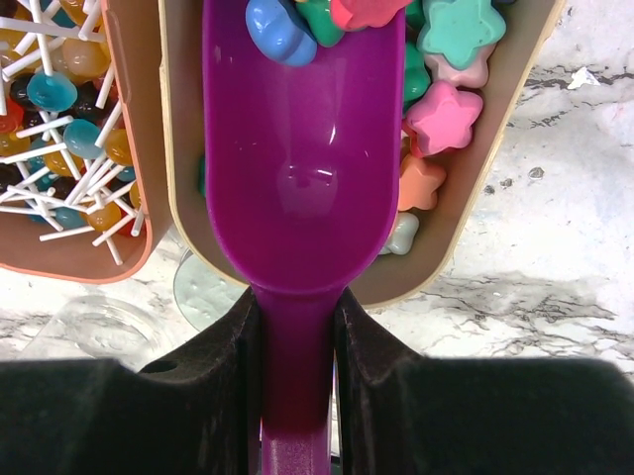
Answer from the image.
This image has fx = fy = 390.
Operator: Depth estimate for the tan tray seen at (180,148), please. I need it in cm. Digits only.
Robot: 12.9
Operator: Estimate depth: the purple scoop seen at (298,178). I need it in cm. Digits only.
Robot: 13.4
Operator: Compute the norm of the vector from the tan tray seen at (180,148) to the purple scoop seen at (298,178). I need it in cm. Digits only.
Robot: 4.0
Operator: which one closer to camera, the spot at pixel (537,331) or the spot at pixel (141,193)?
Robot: spot at pixel (141,193)
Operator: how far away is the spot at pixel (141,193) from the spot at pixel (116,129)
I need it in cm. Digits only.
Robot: 3.0
